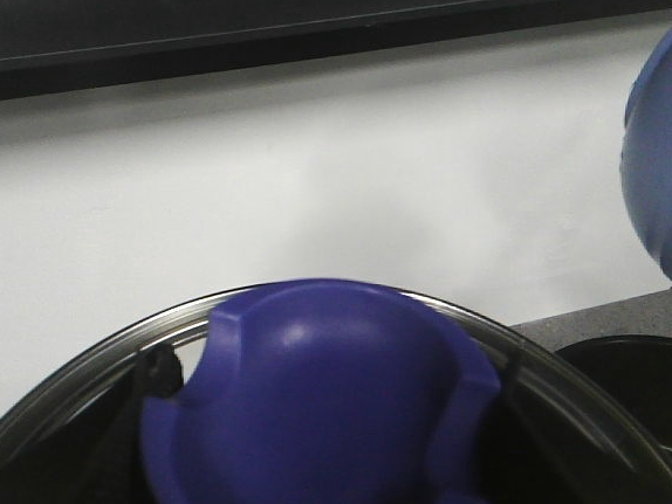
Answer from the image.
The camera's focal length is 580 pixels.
Q1. What is the distance between the camera and the spot at (655, 145)?
[a] 20.9 cm
[b] 9.7 cm
A1. [a]

Q2. I'm trying to tell which is farther from the camera, the spot at (90, 192) or the spot at (60, 402).
[a] the spot at (60, 402)
[b] the spot at (90, 192)
A2. [b]

Q3. Please tell me the depth of the spot at (460, 350) as seen from the camera.
[a] 11.1 cm
[b] 22.2 cm
[c] 44.3 cm
A3. [a]

Q4. How far is the spot at (90, 192) from the spot at (460, 350)?
[a] 36.0 cm
[b] 9.3 cm
[c] 70.9 cm
[d] 18.3 cm
A4. [a]

Q5. The spot at (102, 137) is how far from the camera?
[a] 17.7 cm
[b] 57.7 cm
[c] 38.9 cm
[d] 26.2 cm
A5. [c]

